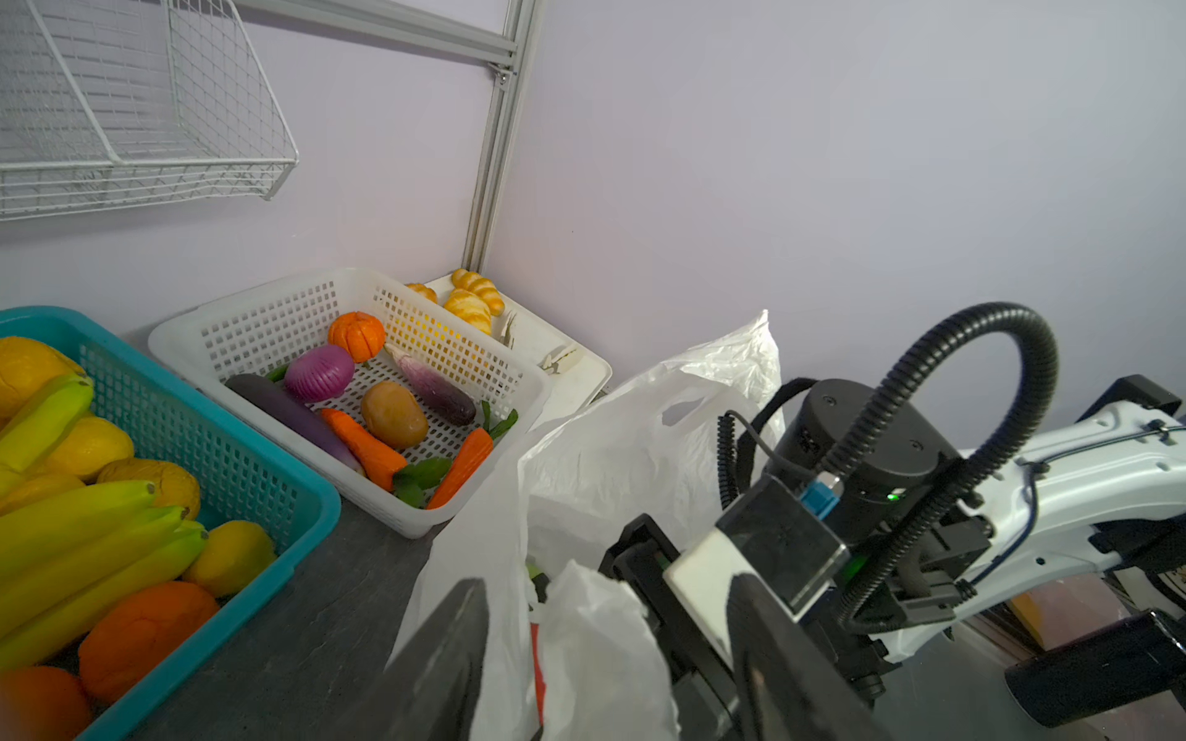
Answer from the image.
Operator: If the two vertical halves of the frame changed places, would the brown potato be found to the right of the centre line?
Robot: Yes
Operator: Should someone behind the camera, looking the same way, grab the orange carrot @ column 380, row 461 with their left or right hand to avoid reaching across their body?
Robot: Left
